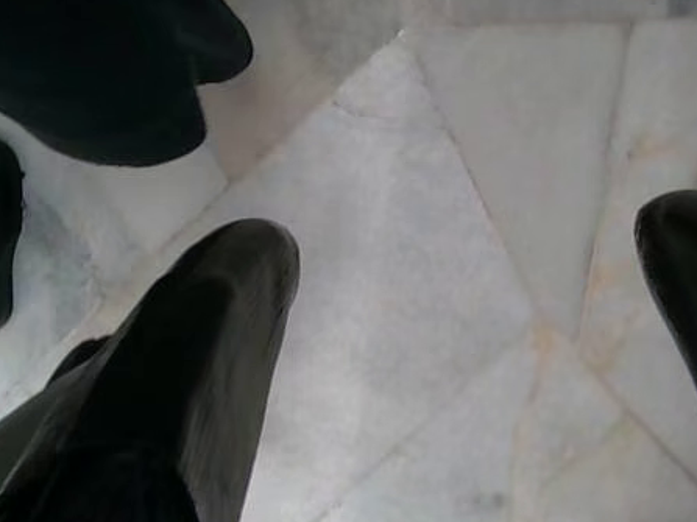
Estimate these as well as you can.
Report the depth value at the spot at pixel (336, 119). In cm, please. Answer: 58.8 centimeters.
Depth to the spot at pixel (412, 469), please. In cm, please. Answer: 65.4 centimeters.
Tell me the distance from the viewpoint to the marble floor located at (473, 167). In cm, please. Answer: 60.2 centimeters.
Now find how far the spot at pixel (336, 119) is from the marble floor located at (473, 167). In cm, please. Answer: 14.0 centimeters.
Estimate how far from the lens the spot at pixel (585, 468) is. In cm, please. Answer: 66.5 centimeters.
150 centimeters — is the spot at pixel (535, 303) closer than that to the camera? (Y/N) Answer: Y.
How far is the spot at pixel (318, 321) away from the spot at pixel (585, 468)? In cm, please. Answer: 32.5 centimeters.
